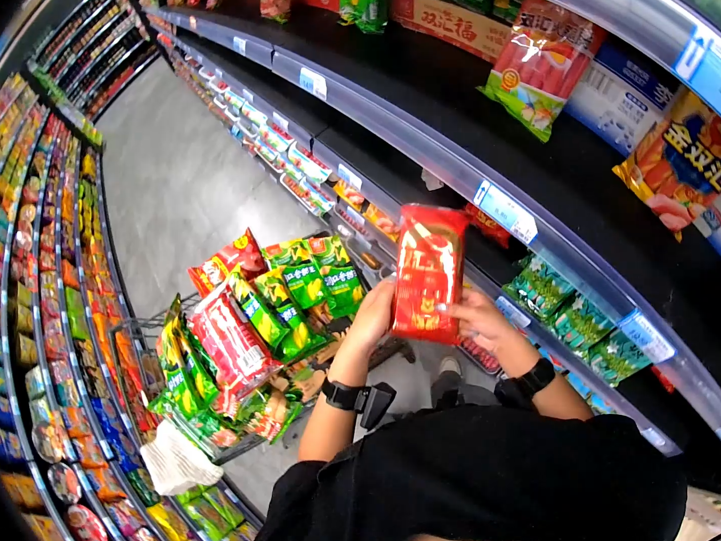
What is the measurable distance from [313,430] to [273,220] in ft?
4.90

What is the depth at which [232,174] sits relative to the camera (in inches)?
77.73

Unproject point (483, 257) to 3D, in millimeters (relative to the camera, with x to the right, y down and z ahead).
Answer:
(251, -26, 601)

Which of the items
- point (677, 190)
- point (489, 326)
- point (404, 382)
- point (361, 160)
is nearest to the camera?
point (677, 190)

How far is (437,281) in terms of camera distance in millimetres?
446

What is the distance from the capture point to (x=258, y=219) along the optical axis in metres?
1.75

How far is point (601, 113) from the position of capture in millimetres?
268

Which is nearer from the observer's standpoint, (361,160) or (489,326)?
(489,326)

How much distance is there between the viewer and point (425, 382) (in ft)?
4.49

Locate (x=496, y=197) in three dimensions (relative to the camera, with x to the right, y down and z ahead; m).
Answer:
(0.147, -0.080, 0.310)

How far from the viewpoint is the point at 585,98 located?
273 mm

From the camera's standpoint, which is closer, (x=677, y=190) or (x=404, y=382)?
(x=677, y=190)

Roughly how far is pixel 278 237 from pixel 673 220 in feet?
5.44

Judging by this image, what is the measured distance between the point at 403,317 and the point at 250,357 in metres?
0.28

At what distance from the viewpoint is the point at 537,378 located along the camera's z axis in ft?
1.22

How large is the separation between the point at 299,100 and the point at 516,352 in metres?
0.77

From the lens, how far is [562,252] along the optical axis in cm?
28.0

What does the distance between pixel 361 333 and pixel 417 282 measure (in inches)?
4.53

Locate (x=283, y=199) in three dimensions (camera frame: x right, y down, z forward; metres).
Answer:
(-0.454, -0.398, 1.729)

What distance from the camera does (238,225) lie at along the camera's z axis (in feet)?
5.88

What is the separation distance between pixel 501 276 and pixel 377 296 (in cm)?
29.7

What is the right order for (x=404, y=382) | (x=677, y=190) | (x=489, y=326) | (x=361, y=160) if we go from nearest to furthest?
(x=677, y=190)
(x=489, y=326)
(x=361, y=160)
(x=404, y=382)
